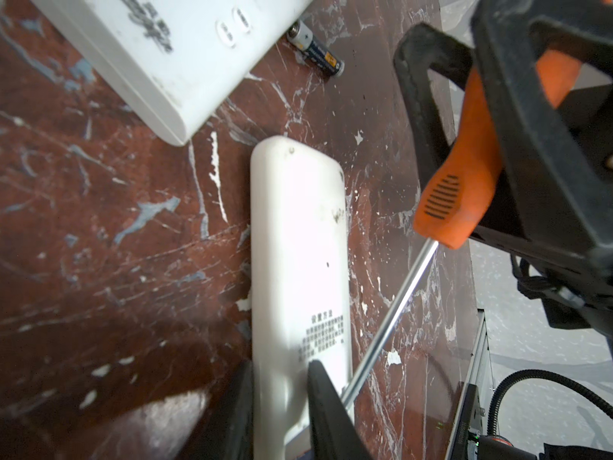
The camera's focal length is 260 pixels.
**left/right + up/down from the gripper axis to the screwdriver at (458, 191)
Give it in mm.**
Right by 69 millimeters; up by 56 millimeters.

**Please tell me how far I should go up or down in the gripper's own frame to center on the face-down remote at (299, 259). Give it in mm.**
Up by 34 millimeters.

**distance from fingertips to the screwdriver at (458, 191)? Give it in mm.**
94 millimeters.

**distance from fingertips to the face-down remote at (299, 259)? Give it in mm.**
41 millimeters.

